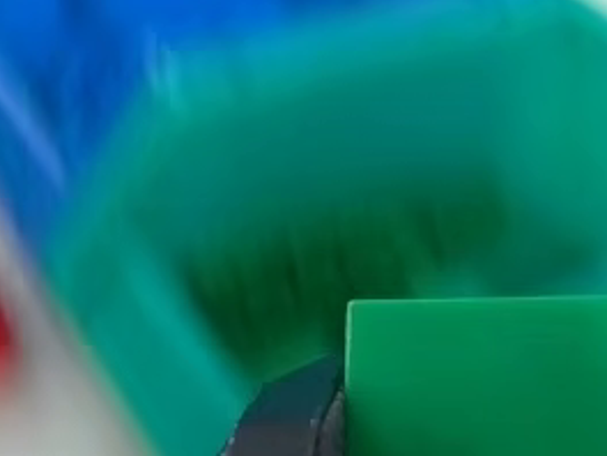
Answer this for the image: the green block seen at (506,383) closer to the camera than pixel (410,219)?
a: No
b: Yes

b

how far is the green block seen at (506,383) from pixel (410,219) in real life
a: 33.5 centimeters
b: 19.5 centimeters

b

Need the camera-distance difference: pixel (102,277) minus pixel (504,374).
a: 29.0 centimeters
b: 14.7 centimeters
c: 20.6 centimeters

b

